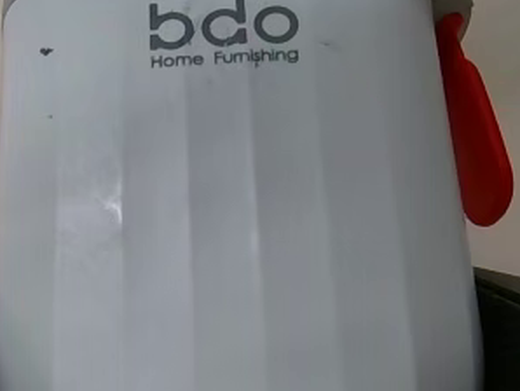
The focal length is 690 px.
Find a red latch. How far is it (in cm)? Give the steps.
Position in the image: (475, 137)
Edges: (459, 17), (493, 224)
Size in pixels = √((493 - 459)² + (224 - 17)²) = 210 px
True size ≈ 3.2 cm
Distance = focal length × true size / size in pixels = 690 × 3.2 / 210 = 10.5 cm
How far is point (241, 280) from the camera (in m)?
0.076
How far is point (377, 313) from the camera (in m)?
0.075
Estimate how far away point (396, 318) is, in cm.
7.5
